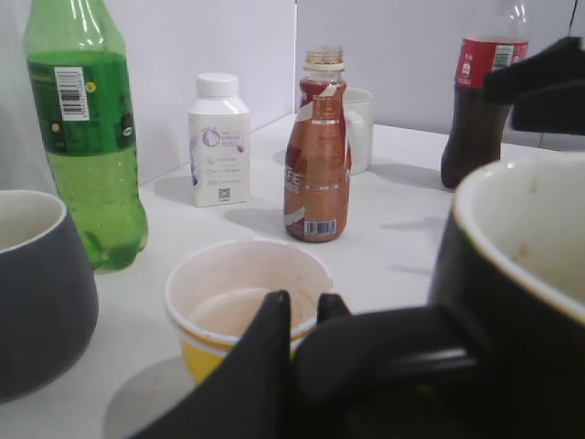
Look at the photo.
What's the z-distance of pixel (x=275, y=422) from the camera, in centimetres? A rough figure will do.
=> 6
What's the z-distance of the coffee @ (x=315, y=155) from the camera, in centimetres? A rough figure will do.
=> 36
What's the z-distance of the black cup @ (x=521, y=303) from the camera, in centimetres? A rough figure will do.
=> 6
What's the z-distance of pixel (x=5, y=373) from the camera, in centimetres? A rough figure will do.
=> 22
